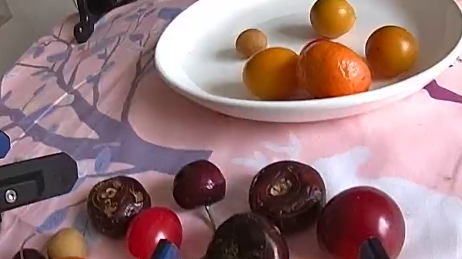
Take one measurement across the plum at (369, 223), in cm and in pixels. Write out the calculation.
Real size ≈ 3.9 cm
Edge pixels: (318, 239), (403, 214)
Size in the image = √((403 − 318)² + (239 − 214)²) = 89 px
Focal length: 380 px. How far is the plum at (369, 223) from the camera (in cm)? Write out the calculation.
Depth = focal length × real size ÷ size in the image = 380 × 3.9 ÷ 89 = 16.7 cm
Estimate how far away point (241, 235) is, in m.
0.172
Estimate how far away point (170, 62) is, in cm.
29.5
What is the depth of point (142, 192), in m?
0.217
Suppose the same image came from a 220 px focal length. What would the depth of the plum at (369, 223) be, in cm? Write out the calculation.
Depth = focal length × real size ÷ size in the image = 220 × 3.9 ÷ 89 = 9.6 cm
